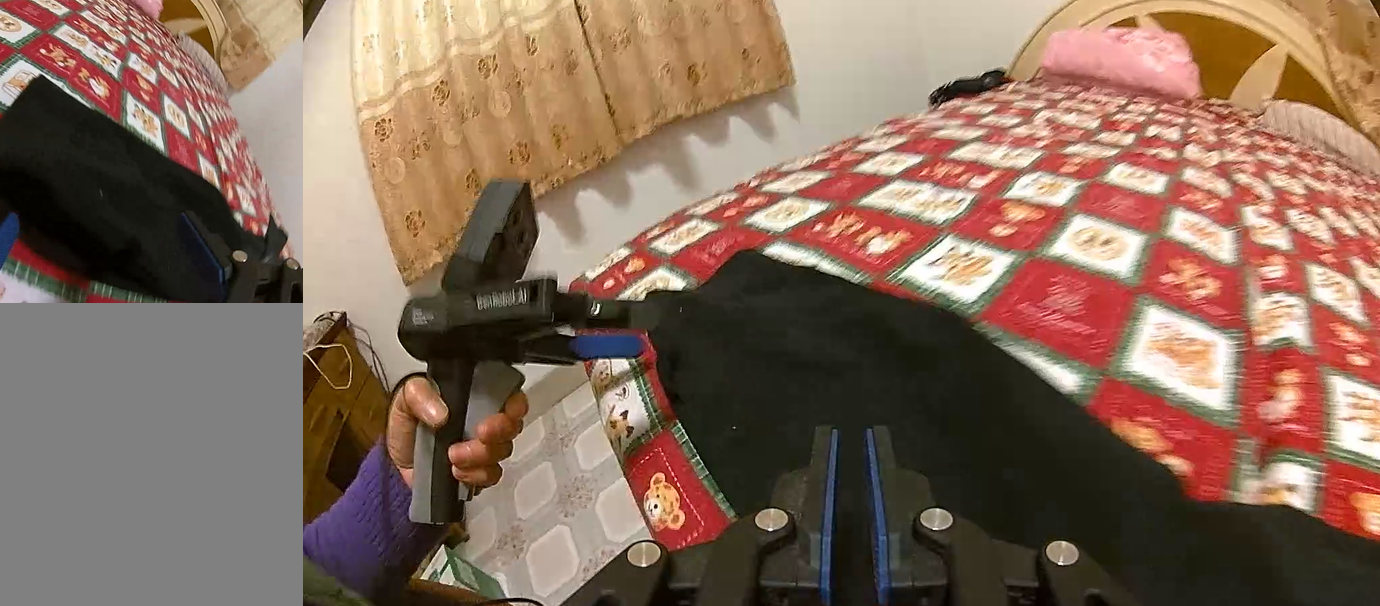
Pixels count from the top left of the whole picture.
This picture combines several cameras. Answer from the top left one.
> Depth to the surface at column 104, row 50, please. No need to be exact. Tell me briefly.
The camera is 34 cm from the surface at column 104, row 50.
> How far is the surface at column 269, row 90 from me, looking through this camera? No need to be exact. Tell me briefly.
214 cm from the camera.
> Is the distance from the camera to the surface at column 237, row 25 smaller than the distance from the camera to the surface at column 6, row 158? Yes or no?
No.
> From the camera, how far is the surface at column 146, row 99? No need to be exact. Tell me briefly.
It's 35 cm away.
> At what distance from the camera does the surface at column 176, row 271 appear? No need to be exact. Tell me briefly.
Approximately 17 cm.
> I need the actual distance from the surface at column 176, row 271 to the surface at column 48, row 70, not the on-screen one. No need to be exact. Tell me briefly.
Roughly 24 cm.
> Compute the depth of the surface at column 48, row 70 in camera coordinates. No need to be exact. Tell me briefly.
Close to 20 cm.
